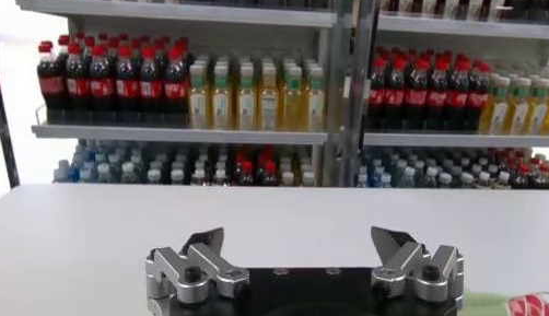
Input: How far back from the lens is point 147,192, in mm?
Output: Approx. 580 mm.
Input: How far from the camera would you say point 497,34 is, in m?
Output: Approx. 1.090 m.
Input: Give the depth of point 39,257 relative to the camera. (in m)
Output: Approx. 0.435 m.
